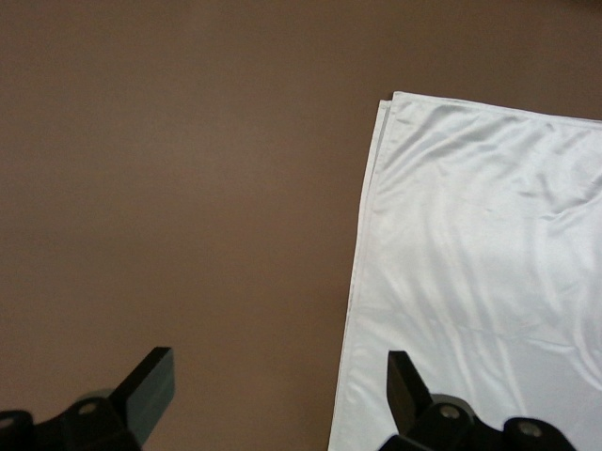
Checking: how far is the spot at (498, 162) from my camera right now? 21.8 inches
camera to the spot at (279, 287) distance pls 23.3 inches
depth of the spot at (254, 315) 23.5 inches
